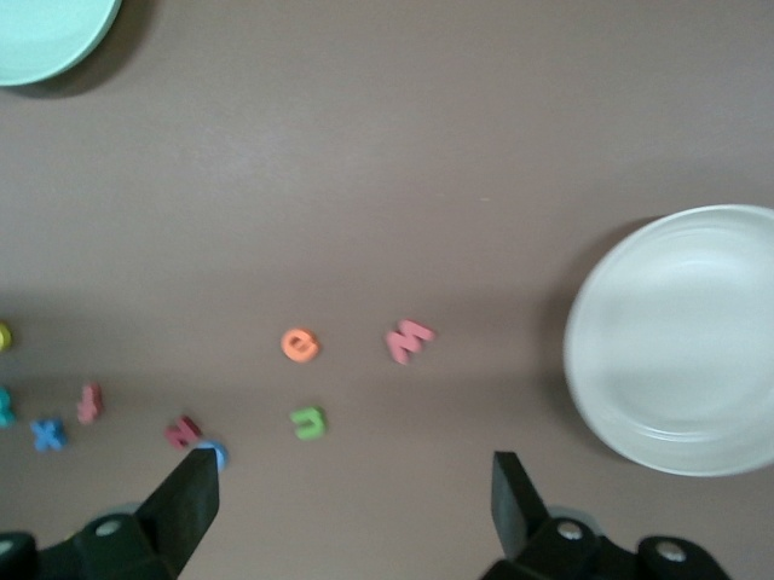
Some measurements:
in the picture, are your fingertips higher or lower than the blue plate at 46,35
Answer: Lower.
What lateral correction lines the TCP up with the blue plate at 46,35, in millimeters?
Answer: 245 mm to the left.
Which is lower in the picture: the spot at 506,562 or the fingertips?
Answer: The spot at 506,562.
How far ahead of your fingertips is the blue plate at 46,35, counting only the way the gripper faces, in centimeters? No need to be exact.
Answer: 21 cm.
